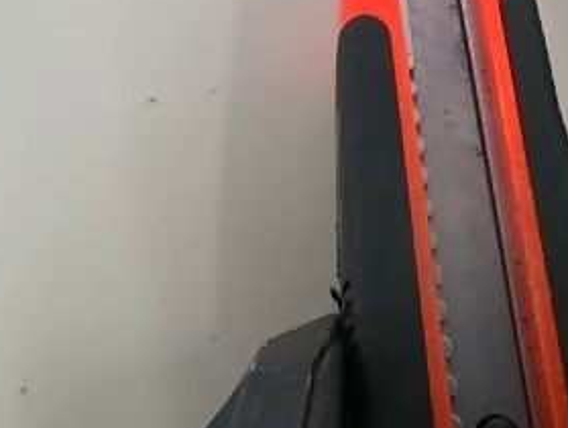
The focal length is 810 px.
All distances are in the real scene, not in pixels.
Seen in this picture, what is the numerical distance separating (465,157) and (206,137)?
1.49 inches

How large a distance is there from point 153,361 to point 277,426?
1.34 inches

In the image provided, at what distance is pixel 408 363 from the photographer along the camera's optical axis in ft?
0.287

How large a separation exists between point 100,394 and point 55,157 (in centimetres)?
3.8

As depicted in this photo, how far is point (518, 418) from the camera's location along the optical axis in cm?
8.5

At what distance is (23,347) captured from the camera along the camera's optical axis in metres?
0.108

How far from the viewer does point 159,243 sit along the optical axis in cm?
11.3

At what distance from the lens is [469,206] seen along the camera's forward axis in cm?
10.2

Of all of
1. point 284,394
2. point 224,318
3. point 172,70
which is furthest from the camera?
point 172,70

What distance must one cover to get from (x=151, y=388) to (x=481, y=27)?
0.066m

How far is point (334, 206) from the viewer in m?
0.109

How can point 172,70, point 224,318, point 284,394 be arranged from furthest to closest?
1. point 172,70
2. point 224,318
3. point 284,394

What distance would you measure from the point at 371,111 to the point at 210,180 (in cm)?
2.4

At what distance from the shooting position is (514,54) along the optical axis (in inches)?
4.32

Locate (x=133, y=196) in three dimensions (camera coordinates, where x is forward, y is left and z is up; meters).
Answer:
(0.118, 0.020, 0.002)

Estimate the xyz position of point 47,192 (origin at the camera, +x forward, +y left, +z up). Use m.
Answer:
(0.120, 0.032, 0.003)

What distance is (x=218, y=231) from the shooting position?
112 mm

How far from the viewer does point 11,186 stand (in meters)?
0.122

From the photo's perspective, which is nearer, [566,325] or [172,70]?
[566,325]

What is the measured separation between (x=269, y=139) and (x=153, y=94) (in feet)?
0.068

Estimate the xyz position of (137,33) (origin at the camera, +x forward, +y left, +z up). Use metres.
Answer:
(0.135, 0.022, 0.028)

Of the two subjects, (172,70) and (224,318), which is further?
(172,70)

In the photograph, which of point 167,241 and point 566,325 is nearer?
point 566,325
